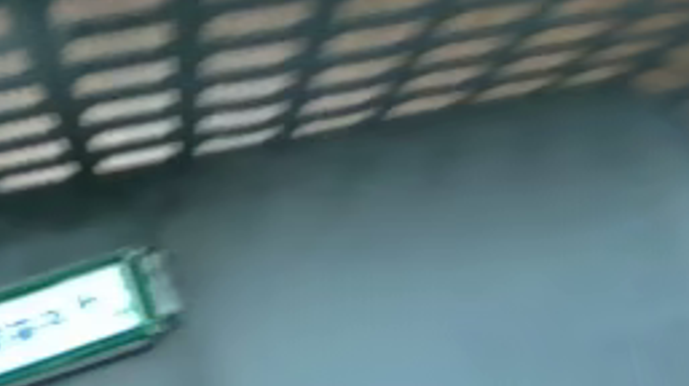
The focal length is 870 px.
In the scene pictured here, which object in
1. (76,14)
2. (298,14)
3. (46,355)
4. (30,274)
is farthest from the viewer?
(30,274)

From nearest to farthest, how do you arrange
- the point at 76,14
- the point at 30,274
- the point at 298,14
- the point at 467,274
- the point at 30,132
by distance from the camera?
the point at 76,14
the point at 298,14
the point at 30,132
the point at 30,274
the point at 467,274

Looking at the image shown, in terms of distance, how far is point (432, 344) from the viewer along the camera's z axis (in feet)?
1.10

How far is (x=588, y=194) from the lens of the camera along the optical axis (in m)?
0.35

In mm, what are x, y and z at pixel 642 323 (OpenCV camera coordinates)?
(117, 52, 349)

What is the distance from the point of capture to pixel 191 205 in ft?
1.07

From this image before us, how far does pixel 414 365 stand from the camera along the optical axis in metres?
0.33

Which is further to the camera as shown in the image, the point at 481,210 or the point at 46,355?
the point at 481,210

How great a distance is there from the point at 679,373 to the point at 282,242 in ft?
0.54

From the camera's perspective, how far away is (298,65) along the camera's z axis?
0.858ft

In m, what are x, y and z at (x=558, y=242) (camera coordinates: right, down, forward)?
(0.084, 0.020, 0.349)

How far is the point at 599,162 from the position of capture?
35.7 cm

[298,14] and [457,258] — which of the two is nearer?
[298,14]

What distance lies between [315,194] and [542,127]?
0.10 meters

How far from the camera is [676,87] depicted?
0.36 m

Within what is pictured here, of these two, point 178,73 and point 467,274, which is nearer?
point 178,73

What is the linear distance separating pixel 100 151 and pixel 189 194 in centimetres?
4.4

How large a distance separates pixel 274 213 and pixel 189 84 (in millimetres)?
90

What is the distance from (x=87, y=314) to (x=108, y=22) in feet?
0.43

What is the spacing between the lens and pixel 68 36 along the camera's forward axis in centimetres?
20.4

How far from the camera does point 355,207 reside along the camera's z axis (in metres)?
0.34

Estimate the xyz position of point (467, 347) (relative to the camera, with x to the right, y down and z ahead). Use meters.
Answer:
(0.047, 0.059, 0.336)

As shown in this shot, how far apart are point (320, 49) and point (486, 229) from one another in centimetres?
12.4
